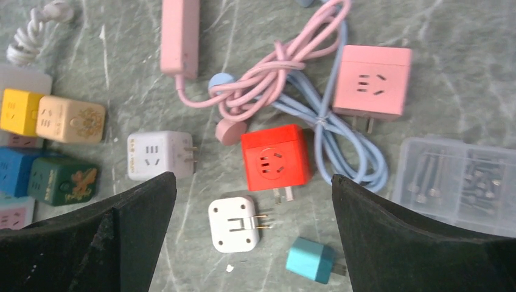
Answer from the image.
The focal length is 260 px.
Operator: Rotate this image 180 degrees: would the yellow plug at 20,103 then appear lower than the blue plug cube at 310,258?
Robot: yes
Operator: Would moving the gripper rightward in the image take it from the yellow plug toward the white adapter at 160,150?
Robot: yes
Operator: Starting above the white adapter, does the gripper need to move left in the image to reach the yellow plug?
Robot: yes
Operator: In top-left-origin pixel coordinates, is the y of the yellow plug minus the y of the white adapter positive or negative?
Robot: negative
